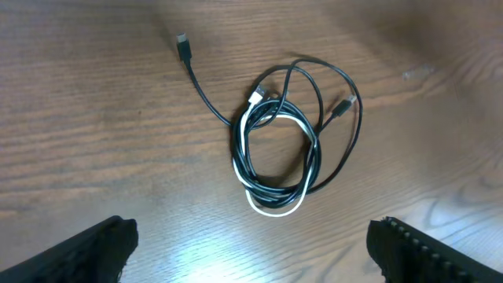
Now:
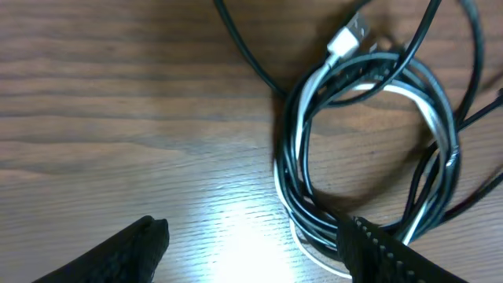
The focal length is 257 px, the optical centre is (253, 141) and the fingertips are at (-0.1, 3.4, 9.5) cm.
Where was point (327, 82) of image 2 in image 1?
[251, 117]
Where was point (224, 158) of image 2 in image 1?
[205, 163]
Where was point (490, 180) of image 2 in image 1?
[344, 156]
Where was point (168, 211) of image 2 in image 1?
[176, 200]
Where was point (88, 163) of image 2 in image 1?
[129, 177]
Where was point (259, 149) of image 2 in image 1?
[223, 156]
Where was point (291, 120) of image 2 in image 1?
[238, 136]
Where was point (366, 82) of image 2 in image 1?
[269, 114]
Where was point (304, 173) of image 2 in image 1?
[250, 166]
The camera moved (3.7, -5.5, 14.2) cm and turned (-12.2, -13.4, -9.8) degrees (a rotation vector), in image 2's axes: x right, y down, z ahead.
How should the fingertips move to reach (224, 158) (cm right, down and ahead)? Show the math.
Match in image 1: (205, 163)
Lens distortion: small
With the camera's turn undone = (205, 163) rotated by (12.2, 13.4, 9.8) degrees = (267, 105)
Disparity in y = 105 - 158 = -53 px
Pixels from centre = 105 - 141 = -36 px
Depth = (focal length × move down - pixels from centre × move ahead) / disparity = (257 × (-5.5) - (-36) × 14.2) / (-53) = (-1413.5 - (-511.2)) / (-53) = -902.3 / (-53) = 17.0 cm
Right of the camera = (x - centre x) × depth / focal length = (224 - 253) × 17.0 / 257 = -1.9 cm
Down from the camera = (y - centre y) × depth / focal length = (158 - 141) × 17.0 / 257 = 1.1 cm
Offset = (right, down, depth) - fingertips = (-1.9, 1.1, 17.0) - (-0.1, 3.4, 9.5) = (-1.8, -2.3, 7.5) cm
Between the fingers? no
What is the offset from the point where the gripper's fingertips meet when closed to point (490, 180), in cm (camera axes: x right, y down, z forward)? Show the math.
Match in image 1: (344, 156)
Lens distortion: small
With the camera's turn undone = (344, 156) rotated by (12.2, 13.4, 9.8) degrees = (420, 122)
Disparity in x = 420 - 490 = -70 px
Pixels from centre = 420 - 253 = 167 px
Depth = (focal length × move right - pixels from centre × move ahead) / disparity = (257 × 3.7 - 167 × 14.2) / (-70) = (950.9 - 2371.4) / (-70) = -1420.5 / (-70) = 20.3 cm
Right of the camera ≈ 19.0 cm
Down from the camera ≈ 3.1 cm
Offset = (right, down, depth) - fingertips = (19.0, 3.1, 20.3) - (-0.1, 3.4, 9.5) = (19.1, -0.3, 10.8) cm
Between the fingers? no
